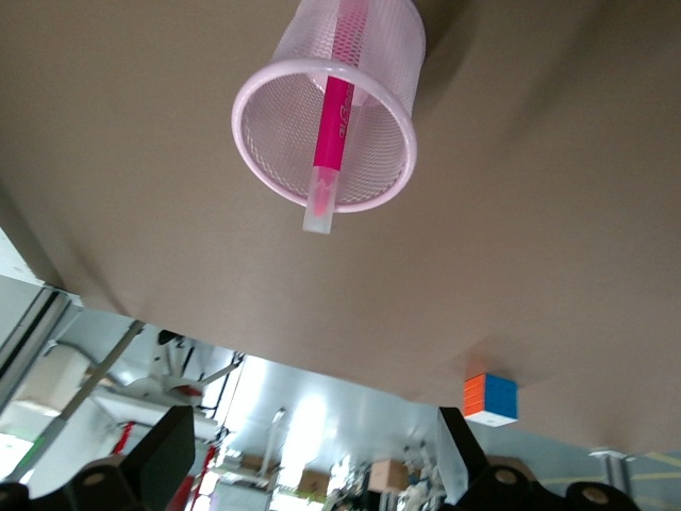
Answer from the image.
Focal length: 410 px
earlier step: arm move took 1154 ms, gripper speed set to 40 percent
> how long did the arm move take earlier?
the arm move took 1154 ms.
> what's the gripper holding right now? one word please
nothing
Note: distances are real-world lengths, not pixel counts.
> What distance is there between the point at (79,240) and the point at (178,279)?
12.8 centimetres.
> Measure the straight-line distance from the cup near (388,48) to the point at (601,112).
15.6 centimetres.
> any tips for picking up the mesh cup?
grip it gently and keep it steady so the mesh doesn't bend and nothing falls out.
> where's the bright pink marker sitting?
in the pink mesh cup
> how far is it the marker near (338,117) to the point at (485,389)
53.8 centimetres.
